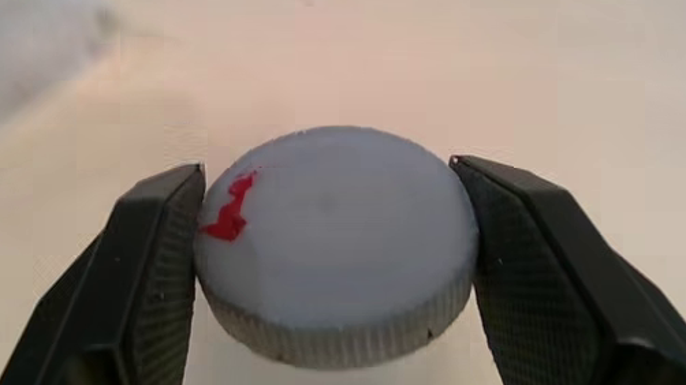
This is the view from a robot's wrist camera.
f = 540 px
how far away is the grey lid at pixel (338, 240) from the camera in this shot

I'd say 0.083 m.

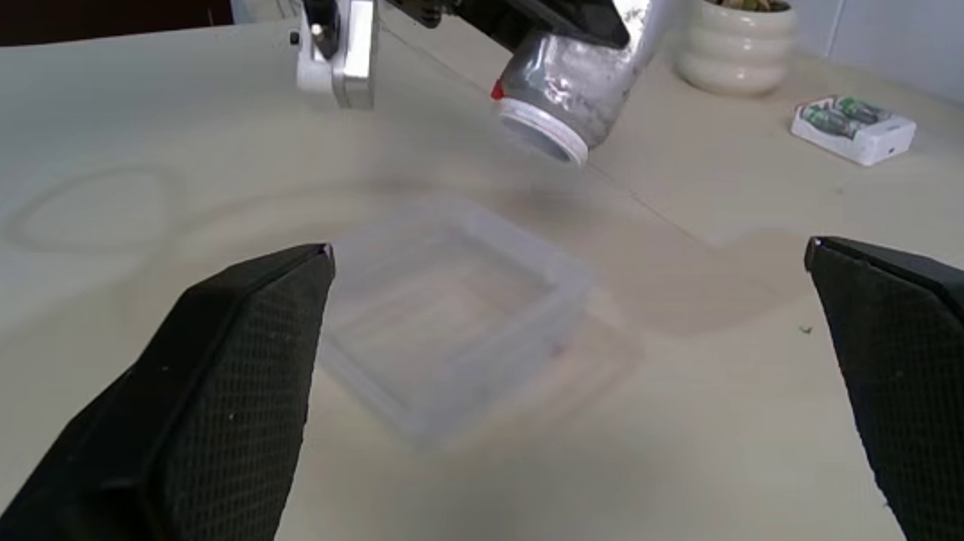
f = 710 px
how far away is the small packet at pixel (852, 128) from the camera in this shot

I'd say 0.548 m.

